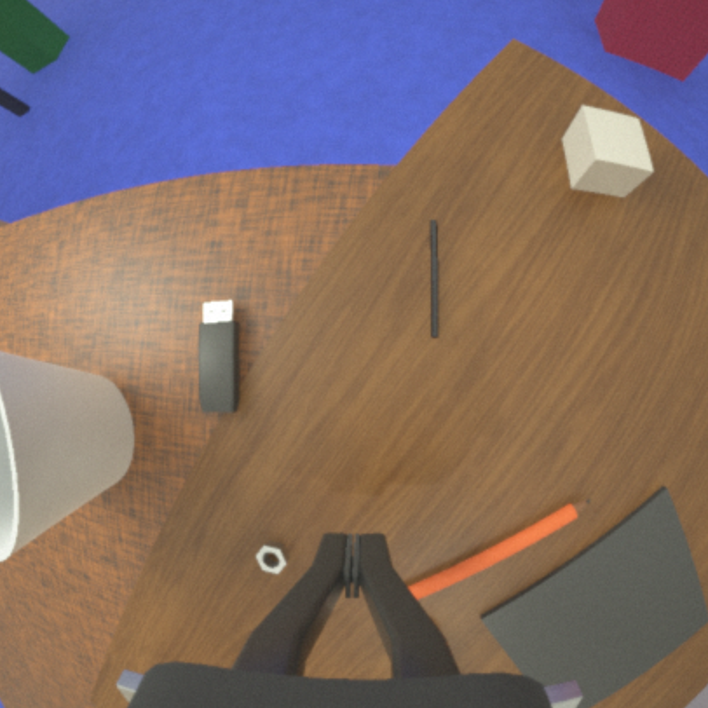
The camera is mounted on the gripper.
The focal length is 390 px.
How far off is point <574, 194> from whoever took this picture in centimeters?
15.1 cm
Of the nut located at <269, 562> and the cup located at <46, 440>, which has the smaller depth?
the cup
Using depth, how far is the cube located at <605, 152> from the plug located at <218, 358> in centimeters?
18.5 cm
please estimate depth for the plug located at <218, 358>
Measure in centimeters.
16.3 cm
From this vantage point, how far off is the cube located at <605, 152> in centimeters?
12.3 cm
